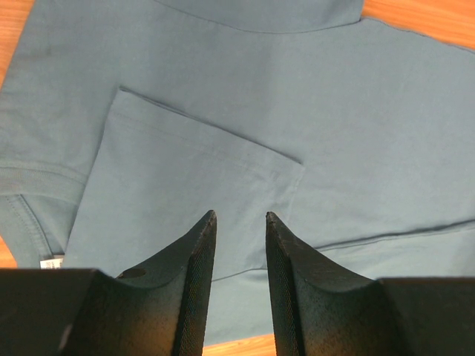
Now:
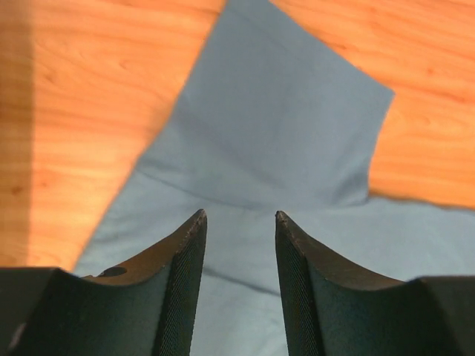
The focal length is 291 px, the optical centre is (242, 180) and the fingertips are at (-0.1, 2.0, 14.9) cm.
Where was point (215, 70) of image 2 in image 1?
out of view
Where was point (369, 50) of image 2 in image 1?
out of view
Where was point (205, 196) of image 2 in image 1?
[165, 4]
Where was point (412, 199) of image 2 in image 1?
[410, 28]
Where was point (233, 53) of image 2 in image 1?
out of view
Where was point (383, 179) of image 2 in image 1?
[379, 2]
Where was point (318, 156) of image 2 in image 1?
out of view
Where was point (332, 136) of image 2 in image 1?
out of view
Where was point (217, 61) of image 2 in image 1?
out of view
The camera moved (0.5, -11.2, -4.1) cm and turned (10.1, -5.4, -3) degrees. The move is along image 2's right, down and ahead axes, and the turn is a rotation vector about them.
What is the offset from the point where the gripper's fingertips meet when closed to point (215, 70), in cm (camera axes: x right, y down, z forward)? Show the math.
Match in image 1: out of view, so can't triangulate
Estimated depth ≈ 25.7 cm
Right of the camera = (x − centre x) × depth ÷ focal length = (215 − 242) × 25.7 ÷ 291 = -2.4 cm
Down from the camera = (y − centre y) × depth ÷ focal length = (70 − 180) × 25.7 ÷ 291 = -9.7 cm
From the fingertips = (right, down, depth) − fingertips = (-2.4, -9.7, 25.7) − (-0.1, 2.0, 14.9) = (-2.3, -11.7, 10.8) cm
Between the fingers? no
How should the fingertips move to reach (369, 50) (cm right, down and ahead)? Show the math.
Match in image 1: out of view, so can't triangulate
Estimated depth ≈ 28.3 cm
Right of the camera ≈ 12.6 cm
Down from the camera ≈ -12.8 cm
From the fingertips = (right, down, depth) − fingertips = (12.6, -12.8, 28.3) − (-0.1, 2.0, 14.9) = (12.7, -14.8, 13.4) cm
Between the fingers? no
